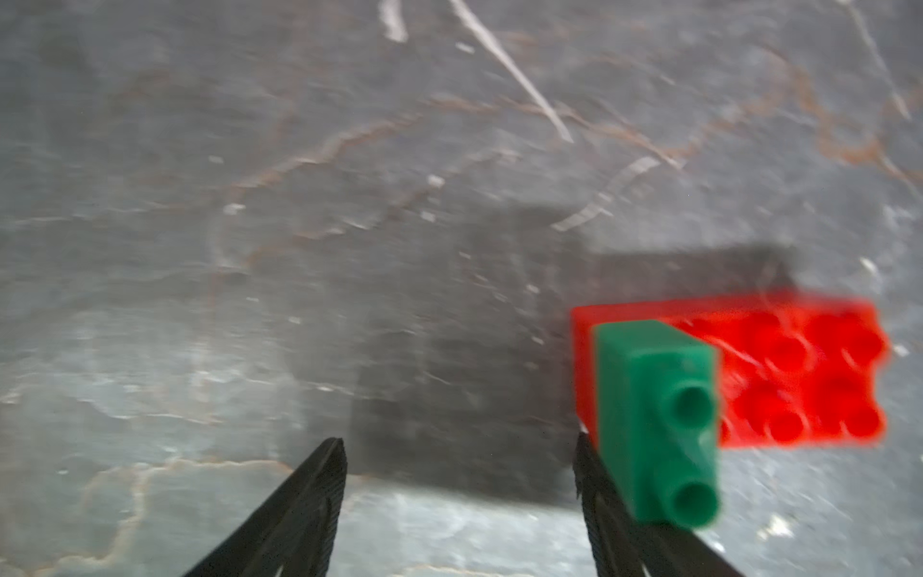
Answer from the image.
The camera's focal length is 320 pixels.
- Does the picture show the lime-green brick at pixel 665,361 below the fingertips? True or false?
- false
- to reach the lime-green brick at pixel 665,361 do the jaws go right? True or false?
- true
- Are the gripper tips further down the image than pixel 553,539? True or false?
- false
